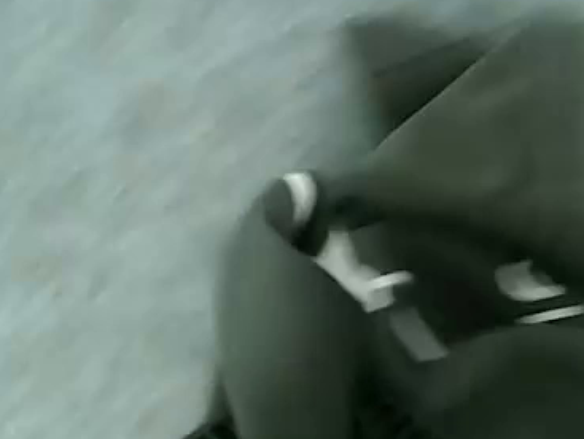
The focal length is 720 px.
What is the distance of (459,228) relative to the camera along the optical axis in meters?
0.180

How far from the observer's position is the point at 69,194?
24.4cm

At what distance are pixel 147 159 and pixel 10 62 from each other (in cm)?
6.3

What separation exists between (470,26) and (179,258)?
11.6 centimetres

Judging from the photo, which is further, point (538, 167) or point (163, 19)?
point (163, 19)

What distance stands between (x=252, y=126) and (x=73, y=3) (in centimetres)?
7.9

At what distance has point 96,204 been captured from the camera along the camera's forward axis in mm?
241

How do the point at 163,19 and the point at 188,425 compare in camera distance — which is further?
the point at 163,19

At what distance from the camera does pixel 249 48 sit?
241 millimetres

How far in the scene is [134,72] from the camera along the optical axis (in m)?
0.248

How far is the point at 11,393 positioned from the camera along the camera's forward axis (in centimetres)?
23.3

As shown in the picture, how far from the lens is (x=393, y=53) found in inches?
9.00

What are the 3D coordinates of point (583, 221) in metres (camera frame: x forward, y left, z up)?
(0.179, -0.074, 0.000)

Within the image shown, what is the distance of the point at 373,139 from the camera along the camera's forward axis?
224 millimetres

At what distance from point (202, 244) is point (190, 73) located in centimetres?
5.7

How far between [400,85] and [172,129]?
0.246 ft

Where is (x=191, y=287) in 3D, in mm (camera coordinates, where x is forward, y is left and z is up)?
(227, 31, -21)

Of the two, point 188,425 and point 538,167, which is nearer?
point 538,167

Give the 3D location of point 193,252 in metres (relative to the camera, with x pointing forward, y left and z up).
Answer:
(0.230, 0.031, -0.010)

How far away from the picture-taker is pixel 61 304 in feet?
0.775

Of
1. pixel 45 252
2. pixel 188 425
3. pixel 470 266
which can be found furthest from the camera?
pixel 45 252

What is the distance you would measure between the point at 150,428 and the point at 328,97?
11.7 cm

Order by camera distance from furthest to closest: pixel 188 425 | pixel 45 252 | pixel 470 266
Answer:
pixel 45 252 → pixel 188 425 → pixel 470 266
